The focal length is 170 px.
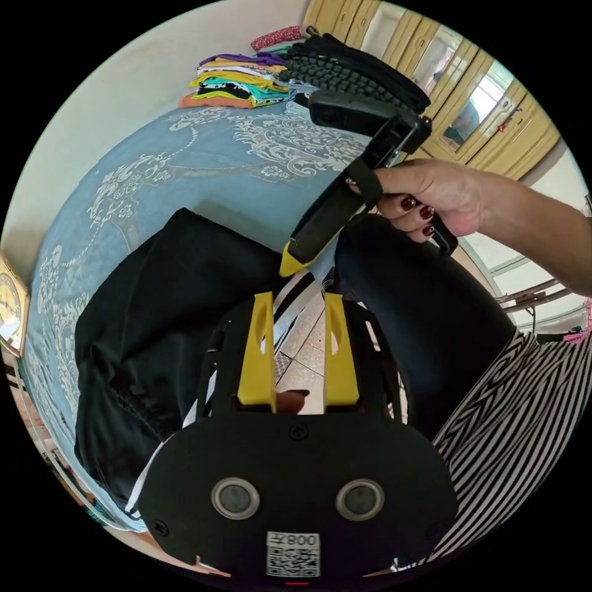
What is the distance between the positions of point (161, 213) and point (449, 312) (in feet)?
1.868

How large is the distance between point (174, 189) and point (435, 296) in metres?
0.570

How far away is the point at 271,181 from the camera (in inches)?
12.85

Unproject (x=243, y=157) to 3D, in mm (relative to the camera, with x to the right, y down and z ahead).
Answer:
(-143, -366, 340)

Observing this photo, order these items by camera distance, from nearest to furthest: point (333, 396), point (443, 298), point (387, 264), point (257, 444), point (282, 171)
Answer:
point (257, 444)
point (333, 396)
point (443, 298)
point (387, 264)
point (282, 171)

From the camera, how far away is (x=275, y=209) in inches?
12.12

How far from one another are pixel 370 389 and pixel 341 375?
0.014 metres

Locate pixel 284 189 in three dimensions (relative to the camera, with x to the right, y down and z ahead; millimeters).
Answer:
(-31, -238, 324)

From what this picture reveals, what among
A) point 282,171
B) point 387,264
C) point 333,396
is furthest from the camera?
point 282,171

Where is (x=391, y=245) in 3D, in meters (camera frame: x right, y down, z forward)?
(0.161, -0.096, 0.267)

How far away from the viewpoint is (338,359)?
0.077 m

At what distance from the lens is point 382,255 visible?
0.276m

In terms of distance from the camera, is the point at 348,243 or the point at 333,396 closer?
the point at 333,396

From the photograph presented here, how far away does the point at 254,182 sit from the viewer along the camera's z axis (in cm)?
32.1

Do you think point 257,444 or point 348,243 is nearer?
point 257,444

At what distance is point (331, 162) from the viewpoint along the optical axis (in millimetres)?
370

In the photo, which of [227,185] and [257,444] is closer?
[257,444]

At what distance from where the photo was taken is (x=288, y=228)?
0.974 feet

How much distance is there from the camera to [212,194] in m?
0.303

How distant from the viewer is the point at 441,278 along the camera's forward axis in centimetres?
21.6

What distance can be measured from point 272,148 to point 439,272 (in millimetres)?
492

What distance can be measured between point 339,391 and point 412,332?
0.245 m
